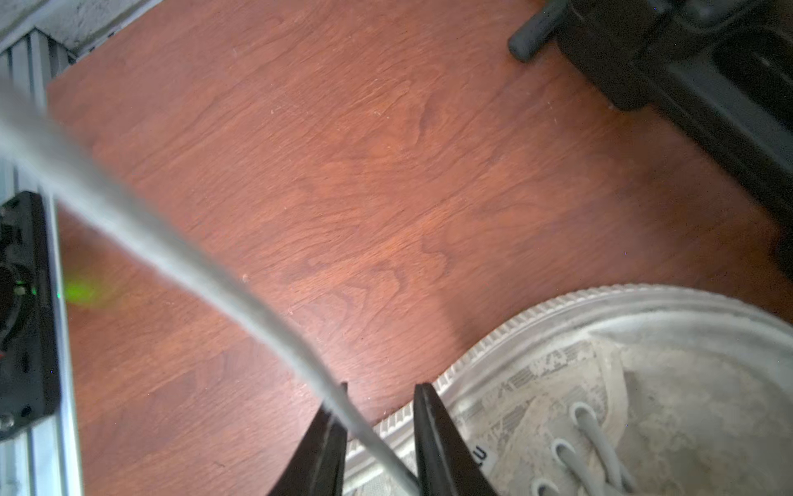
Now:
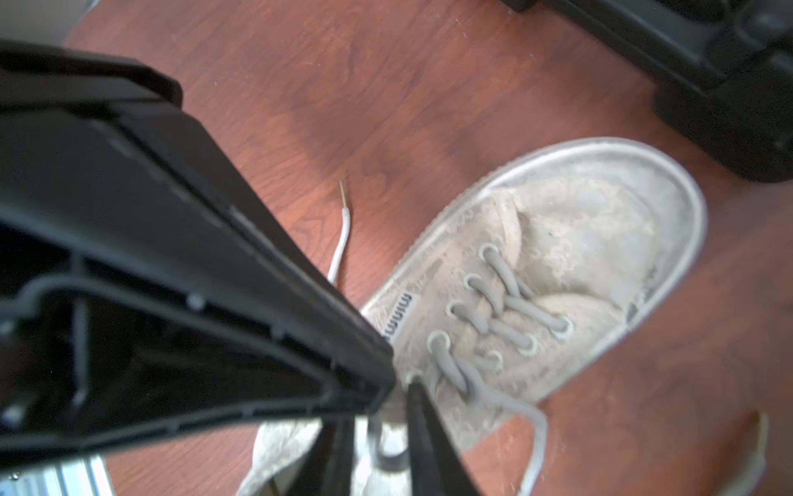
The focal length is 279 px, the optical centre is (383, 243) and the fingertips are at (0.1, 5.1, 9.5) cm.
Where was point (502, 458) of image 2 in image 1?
out of view
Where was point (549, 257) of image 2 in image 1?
[647, 425]
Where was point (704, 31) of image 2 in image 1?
out of view
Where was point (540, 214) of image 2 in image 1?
[646, 376]
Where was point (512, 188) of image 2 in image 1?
[621, 342]
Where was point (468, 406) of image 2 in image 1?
out of view
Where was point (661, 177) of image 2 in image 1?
out of view
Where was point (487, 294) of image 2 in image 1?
[586, 482]
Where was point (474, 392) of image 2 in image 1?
out of view
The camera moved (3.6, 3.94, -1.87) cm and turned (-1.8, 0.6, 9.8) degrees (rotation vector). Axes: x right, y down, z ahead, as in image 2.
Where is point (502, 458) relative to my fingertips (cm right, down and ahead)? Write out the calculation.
Same point in image 1: out of view, so can't triangulate
Depth ≈ 15.5 cm
Right of the camera ≈ 6.6 cm
Down from the camera ≈ 11.2 cm
From the fingertips = (right, down, depth) − fingertips = (6.6, 11.2, 15.5) − (0.1, 5.1, 9.5) = (6.5, 6.1, 6.0) cm
Between the fingers? no
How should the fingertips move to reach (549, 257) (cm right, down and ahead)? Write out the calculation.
Same point in image 1: (647, 425)
Lens distortion: small
Without the rotation = (647, 425) rotated by (1.8, -0.6, -9.8) degrees = (663, 365)
Shift in x = 663 − 549 = 114 px
Pixels from centre = 663 − 383 = 280 px
Depth = (focal length × move right − pixels from centre × move ahead) / shift = (279 × 3.6 − 280 × (-1.87)) / 114 = (1004.4 − (-523.6)) / 114 = 1528 / 114 = 13.4 cm
Right of the camera = (x − centre x) × depth / focal length = (549 − 383) × 13.4 / 279 = 8.0 cm
Down from the camera = (y − centre y) × depth / focal length = (257 − 243) × 13.4 / 279 = 0.7 cm
From the fingertips = (right, down, depth) − fingertips = (8.0, 0.7, 13.4) − (0.1, 5.1, 9.5) = (7.9, -4.4, 3.9) cm
Between the fingers? no
